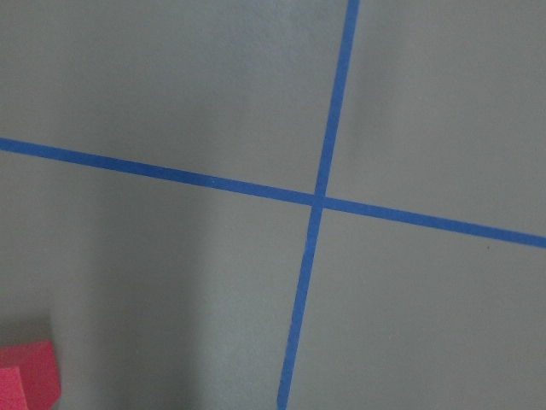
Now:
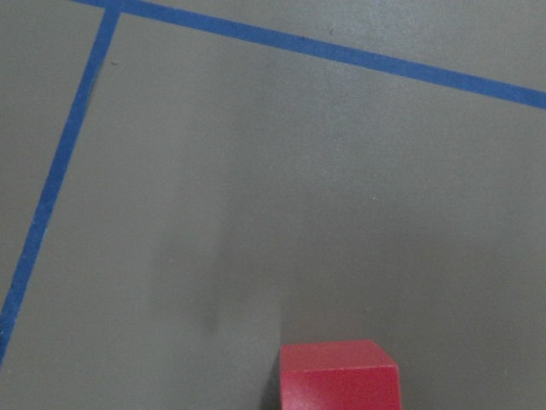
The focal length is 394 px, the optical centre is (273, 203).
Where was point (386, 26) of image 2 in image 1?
[46, 123]
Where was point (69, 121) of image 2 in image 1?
out of view
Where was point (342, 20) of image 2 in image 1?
[14, 120]
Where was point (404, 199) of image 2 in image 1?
[68, 247]
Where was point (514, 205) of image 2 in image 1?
[142, 245]
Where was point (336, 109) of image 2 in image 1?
[15, 188]
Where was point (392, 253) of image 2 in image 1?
[63, 283]
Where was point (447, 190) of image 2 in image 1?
[97, 239]
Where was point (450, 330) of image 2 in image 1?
[103, 328]
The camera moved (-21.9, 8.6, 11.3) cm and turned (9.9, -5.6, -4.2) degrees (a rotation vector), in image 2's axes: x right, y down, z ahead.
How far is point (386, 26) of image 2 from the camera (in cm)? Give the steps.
Match in image 1: (46, 123)
Lens distortion: small
With the camera's turn undone = (46, 123) rotated by (-9.9, 5.6, 4.2) degrees = (103, 180)
Disparity in x = 103 - 386 = -283 px
Pixels from centre = 103 - 273 = -170 px
Depth = (focal length · move right - pixels from centre · move ahead) / disparity = (394 · (-21.9) - (-170) · 11.3) / (-283) = (-8628.6 - (-1921)) / (-283) = -6707.6 / (-283) = 23.7 cm
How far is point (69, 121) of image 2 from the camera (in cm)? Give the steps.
Match in image 1: out of view, so can't triangulate
Estimated depth ≈ 23.7 cm
